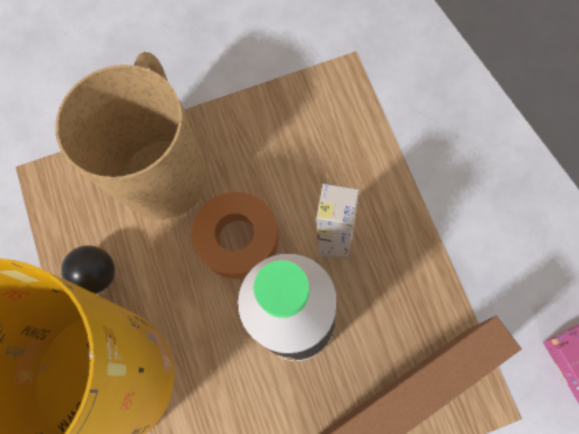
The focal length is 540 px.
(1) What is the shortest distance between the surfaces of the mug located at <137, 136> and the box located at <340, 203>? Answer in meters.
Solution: 0.103
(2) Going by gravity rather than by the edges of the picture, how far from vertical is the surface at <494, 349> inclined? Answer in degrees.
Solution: 90
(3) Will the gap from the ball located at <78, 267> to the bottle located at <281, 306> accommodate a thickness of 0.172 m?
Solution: No.
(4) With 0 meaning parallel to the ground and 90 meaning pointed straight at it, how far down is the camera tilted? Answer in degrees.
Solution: 71
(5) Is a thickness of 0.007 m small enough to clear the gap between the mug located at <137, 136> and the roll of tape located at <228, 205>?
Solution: Yes.
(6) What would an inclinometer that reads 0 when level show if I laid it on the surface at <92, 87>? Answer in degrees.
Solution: 89
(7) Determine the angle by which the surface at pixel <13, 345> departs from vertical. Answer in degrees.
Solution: 1
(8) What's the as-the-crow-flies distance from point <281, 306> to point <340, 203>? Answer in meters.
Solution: 0.099
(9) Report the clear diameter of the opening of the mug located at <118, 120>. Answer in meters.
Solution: 0.083
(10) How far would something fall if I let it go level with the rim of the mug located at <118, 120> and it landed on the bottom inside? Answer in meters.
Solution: 0.102
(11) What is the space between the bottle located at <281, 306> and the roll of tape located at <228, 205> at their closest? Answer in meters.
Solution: 0.022
